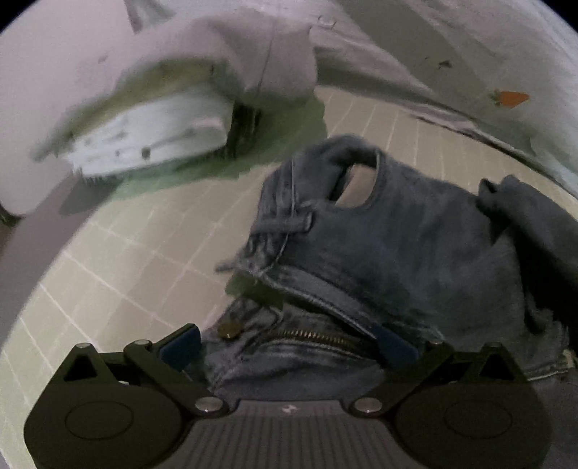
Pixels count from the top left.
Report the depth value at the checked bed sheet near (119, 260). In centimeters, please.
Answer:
About 21.6 cm.
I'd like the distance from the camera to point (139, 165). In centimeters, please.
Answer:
About 25.5 cm.
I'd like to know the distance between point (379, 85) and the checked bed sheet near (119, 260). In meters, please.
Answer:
About 0.457 m.
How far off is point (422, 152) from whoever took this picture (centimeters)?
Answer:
About 30.1 cm.
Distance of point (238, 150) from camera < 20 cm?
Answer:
No.
